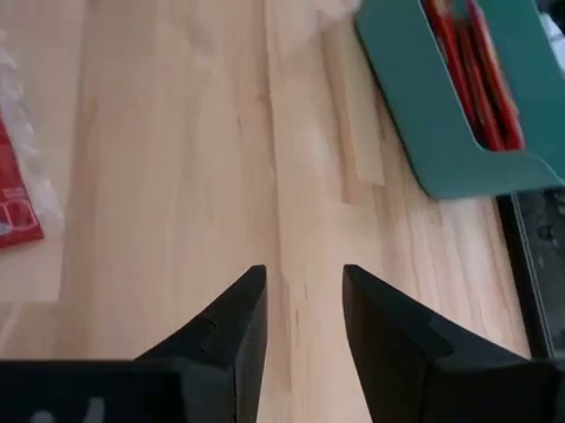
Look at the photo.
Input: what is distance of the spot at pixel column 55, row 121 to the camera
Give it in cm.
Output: 19.8
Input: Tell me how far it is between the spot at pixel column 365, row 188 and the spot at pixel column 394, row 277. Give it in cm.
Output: 8.5
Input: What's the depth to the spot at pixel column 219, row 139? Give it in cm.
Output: 26.3
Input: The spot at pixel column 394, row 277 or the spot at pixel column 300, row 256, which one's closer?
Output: spot at pixel column 300, row 256
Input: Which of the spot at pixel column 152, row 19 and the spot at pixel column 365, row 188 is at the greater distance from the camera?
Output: spot at pixel column 365, row 188
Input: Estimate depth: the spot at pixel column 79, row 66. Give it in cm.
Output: 21.4
